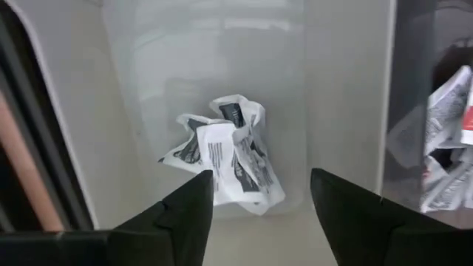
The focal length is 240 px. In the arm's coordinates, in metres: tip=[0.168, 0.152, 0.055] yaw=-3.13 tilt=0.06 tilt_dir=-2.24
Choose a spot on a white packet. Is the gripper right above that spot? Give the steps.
White packet: pixel (235, 188)
Where the gripper would land: (253, 149)
Offset right in the picture ≈ -0.011 m
Offset up in the picture ≈ -0.022 m
Picture right, in the arm's axes = (cos(yaw), sin(yaw)) = (cos(-3.13), sin(-3.13)) = (-1.000, -0.012)
Picture up, in the arm's axes = (-sin(yaw), cos(yaw)) = (0.012, -1.000)
Move = offset right * picture right + offset up * picture up = -0.011 * (-1.000, -0.012) + (-0.022) * (0.012, -1.000) = (0.011, 0.022) m
Target = tip + move = (0.168, 0.152) + (0.011, 0.022) = (0.179, 0.174) m
Length of the move = sqrt(0.011^2 + 0.022^2) = 0.025 m
Lined up (within 0.02 m)? 0.025 >= 0.02, so no
